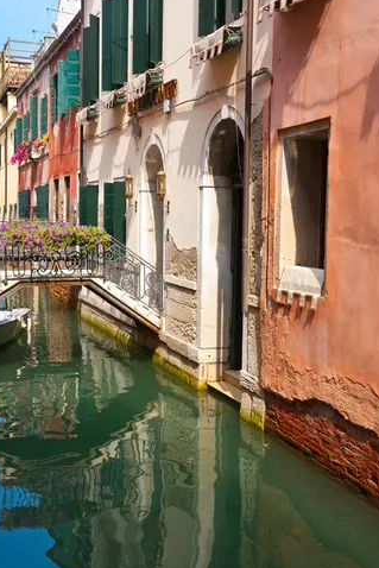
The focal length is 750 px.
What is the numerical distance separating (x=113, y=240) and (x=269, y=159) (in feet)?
13.3

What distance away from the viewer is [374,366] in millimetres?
5445

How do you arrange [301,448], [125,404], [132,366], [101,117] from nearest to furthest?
1. [301,448]
2. [125,404]
3. [132,366]
4. [101,117]

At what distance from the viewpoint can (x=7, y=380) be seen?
399 inches

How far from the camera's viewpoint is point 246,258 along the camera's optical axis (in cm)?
788

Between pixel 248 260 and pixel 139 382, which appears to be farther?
pixel 139 382

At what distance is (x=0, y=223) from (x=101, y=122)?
502 cm

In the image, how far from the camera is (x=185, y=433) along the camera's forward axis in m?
7.57

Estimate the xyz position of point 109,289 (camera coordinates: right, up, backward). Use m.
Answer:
(-1.12, -0.08, -10.60)

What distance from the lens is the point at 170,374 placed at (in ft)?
33.9

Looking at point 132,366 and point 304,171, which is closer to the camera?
point 304,171

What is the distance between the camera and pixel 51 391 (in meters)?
9.53

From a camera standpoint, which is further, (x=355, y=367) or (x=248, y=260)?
(x=248, y=260)

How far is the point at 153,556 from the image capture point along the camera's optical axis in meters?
4.80

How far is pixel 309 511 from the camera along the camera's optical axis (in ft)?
18.0

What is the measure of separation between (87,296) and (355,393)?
1072cm

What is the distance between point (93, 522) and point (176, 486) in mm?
931

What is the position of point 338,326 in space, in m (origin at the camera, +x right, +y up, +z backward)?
(1.19, -0.34, -5.99)

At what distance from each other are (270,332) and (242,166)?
245 centimetres

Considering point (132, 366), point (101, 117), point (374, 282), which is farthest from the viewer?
point (101, 117)

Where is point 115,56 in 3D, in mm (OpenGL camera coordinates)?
(-1227, 3793, -12514)

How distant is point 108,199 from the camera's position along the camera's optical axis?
45.0 feet

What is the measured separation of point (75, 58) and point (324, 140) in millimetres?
10434
